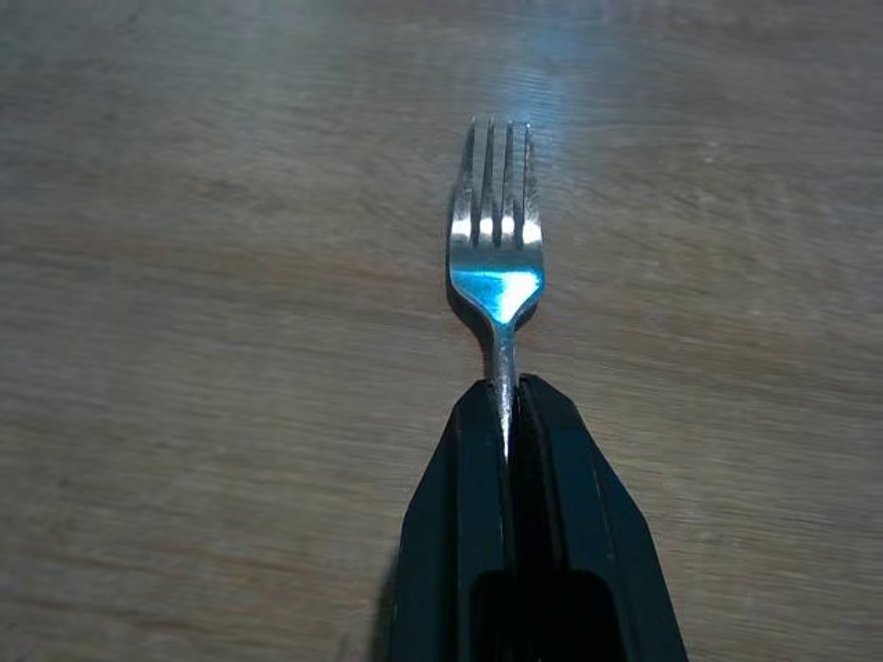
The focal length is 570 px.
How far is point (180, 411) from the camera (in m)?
0.11
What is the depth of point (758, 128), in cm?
16.6
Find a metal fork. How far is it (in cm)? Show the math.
Location: (494, 254)
Edge pixels: (456, 291), (543, 285)
Apparent span = √((543 - 456)² + (291 - 285)²) = 87 px
Actual span ≈ 2.1 cm
Distance = focal length × actual span / apparent span = 570 × 2.1 / 87 = 13.8 cm
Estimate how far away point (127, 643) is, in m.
0.09
